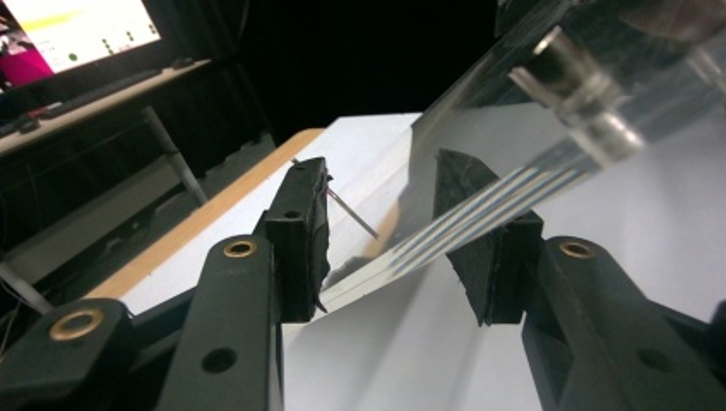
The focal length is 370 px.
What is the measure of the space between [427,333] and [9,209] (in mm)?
1921

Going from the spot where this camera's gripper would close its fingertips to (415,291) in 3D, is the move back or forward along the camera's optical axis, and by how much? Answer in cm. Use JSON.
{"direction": "forward", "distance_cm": 17.6}

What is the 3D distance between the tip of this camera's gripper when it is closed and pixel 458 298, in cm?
18.6

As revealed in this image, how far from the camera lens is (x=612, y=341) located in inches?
2.01

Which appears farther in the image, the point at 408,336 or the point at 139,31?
the point at 139,31

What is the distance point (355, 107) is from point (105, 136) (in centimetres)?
121.2

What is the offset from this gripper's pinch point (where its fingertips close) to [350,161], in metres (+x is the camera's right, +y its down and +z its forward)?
(-0.023, -0.055, 0.401)

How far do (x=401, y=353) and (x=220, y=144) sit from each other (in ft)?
8.125

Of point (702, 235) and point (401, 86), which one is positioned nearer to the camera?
point (702, 235)

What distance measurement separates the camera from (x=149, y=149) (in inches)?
73.15

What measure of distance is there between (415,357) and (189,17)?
239.2 cm

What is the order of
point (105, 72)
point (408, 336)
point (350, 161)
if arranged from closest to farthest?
point (408, 336), point (350, 161), point (105, 72)

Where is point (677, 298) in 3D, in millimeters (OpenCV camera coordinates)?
(191, 56, 224)

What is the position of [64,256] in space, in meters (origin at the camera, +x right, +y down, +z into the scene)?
(-1.189, 0.200, 1.465)

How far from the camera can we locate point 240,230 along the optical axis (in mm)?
436

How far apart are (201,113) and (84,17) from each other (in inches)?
34.45

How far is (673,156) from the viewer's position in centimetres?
33.7

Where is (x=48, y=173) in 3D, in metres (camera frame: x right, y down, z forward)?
(-1.343, -0.137, 1.574)

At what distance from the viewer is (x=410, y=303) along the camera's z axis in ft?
0.903

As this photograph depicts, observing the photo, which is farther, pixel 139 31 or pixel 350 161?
pixel 139 31

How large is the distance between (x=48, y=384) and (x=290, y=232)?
45mm

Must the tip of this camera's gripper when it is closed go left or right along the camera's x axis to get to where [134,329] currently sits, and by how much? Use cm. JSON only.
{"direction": "left", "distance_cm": 4.4}

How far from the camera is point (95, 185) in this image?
172.8 cm

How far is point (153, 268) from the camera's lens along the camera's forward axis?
45.8cm

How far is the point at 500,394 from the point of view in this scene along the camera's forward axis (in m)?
0.205

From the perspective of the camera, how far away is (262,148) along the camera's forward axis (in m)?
2.629

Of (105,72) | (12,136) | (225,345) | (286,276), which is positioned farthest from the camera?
(105,72)
